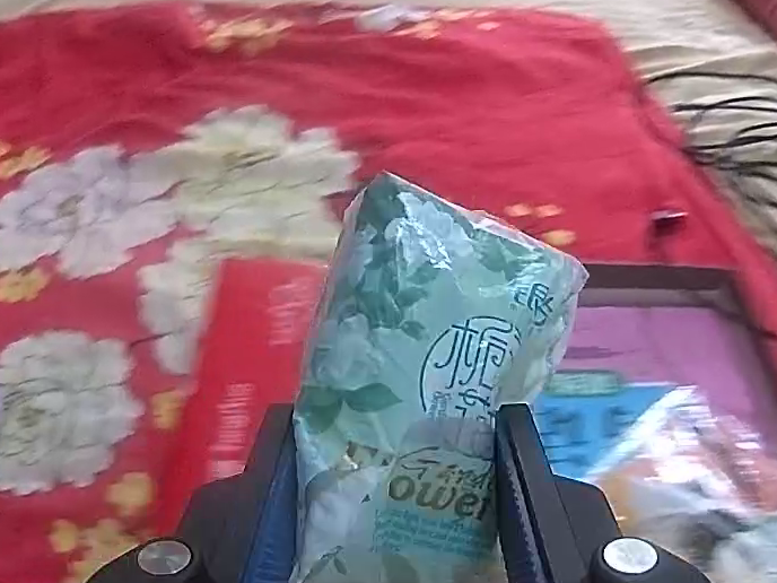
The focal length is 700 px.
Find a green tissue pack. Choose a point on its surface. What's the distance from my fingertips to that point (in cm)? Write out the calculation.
Where the fingertips would meet: at (409, 435), depth ≈ 12.9 cm
Green tissue pack: at (429, 396), depth ≈ 10.8 cm
Ahead = object depth − fingertip depth = 10.8 − 12.9 = -2.1 cm
Right of the fingertips ≈ 0.3 cm
Down from the fingertips ≈ -1.3 cm
Distance = √(ahead² + right² + down²) = √((-2.1)² + 0.3² + (-1.3)²) = 2.5 cm
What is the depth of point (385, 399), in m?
0.107
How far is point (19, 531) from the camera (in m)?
0.286
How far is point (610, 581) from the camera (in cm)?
7.3
